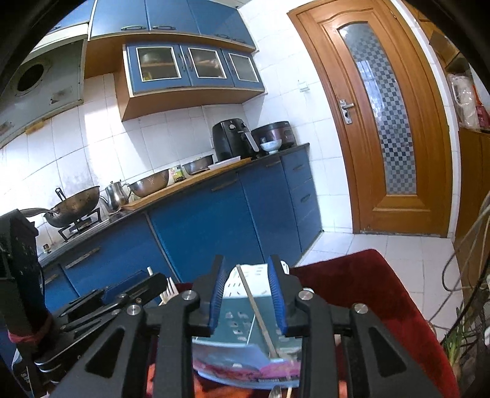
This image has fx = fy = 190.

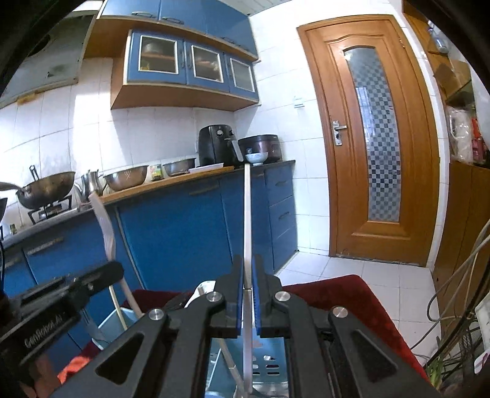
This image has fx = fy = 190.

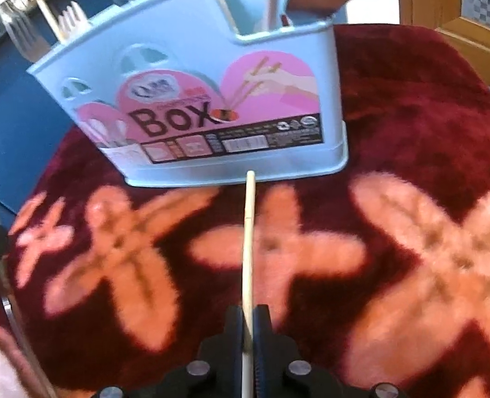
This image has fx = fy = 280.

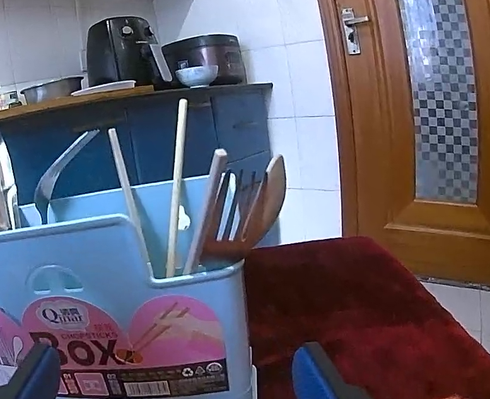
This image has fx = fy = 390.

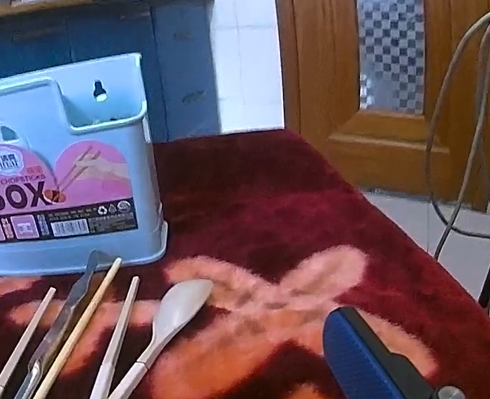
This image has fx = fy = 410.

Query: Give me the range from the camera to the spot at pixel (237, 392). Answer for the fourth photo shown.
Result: About 20.9 centimetres.
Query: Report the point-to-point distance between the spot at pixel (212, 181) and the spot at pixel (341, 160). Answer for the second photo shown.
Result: Close to 93.0 centimetres.
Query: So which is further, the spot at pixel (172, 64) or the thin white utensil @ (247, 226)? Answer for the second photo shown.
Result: The spot at pixel (172, 64), I'd say.
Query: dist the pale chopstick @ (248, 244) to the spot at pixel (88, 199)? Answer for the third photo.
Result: About 19.1 centimetres apart.
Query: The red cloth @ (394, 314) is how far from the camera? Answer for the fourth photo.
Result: That's 31.1 centimetres.
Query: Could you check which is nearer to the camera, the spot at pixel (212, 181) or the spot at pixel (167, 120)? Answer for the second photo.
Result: The spot at pixel (212, 181) is closer.
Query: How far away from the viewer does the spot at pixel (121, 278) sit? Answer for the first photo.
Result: Somewhere near 52.1 centimetres.
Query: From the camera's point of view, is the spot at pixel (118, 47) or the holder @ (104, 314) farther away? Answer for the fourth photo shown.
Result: The spot at pixel (118, 47) is further away.
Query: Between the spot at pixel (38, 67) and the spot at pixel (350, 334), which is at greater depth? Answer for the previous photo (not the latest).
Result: It's the spot at pixel (38, 67).
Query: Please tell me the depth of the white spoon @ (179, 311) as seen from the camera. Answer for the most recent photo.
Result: 22.0 centimetres or so.
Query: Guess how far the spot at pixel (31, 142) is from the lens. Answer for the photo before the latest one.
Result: It's roughly 69.4 centimetres from the lens.
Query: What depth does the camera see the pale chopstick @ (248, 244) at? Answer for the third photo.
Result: The pale chopstick @ (248, 244) sits about 14.1 centimetres away.
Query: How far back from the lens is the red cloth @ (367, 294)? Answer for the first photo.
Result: It's about 26.8 centimetres away.
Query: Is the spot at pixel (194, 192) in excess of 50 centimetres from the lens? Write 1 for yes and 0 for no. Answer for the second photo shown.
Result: 1
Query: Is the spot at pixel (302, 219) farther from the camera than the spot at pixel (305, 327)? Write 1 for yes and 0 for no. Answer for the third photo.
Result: 1
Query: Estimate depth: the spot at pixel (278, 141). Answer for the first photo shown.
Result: About 114.7 centimetres from the camera.
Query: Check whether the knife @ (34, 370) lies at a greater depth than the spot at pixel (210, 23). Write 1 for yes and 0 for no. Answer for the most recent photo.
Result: 0
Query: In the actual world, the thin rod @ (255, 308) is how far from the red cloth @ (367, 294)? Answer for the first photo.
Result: They're about 23.4 centimetres apart.
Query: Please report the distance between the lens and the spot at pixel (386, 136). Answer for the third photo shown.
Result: Somewhere near 19.5 centimetres.
